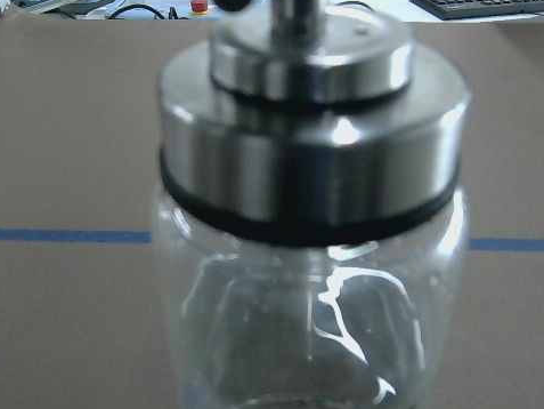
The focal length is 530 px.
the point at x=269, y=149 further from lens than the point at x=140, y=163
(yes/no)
no
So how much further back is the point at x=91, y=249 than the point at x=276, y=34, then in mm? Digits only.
217
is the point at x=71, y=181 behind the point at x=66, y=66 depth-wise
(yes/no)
no
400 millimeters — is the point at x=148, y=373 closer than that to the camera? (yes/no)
yes
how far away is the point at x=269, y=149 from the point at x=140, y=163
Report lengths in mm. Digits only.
312
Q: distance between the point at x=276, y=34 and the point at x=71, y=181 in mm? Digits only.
303
